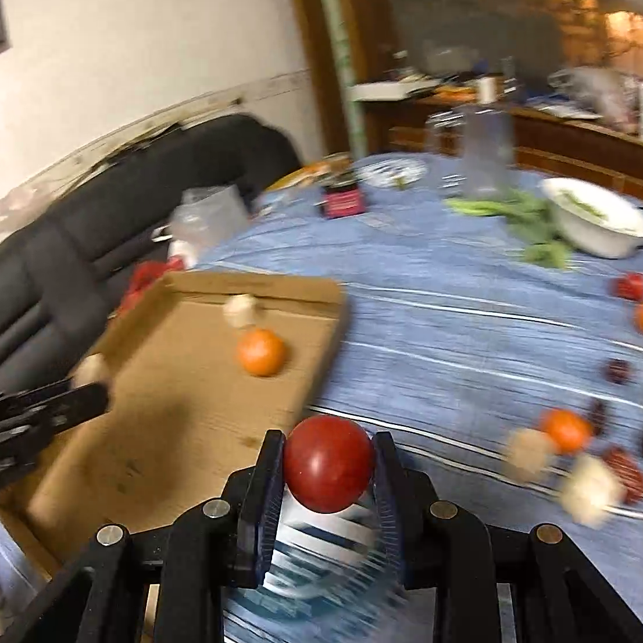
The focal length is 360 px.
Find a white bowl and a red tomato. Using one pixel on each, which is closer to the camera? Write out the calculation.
White bowl: pixel (598, 226), depth: about 28.2 cm
Red tomato: pixel (329, 463), depth: about 10.1 cm
Compare the depths: 10.1 < 28.2
Closer to the camera: red tomato
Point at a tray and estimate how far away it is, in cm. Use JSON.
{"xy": [156, 412], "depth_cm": 27.0}
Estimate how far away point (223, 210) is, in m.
0.80
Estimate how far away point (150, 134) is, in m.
1.04
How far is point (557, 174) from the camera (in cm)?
71.9
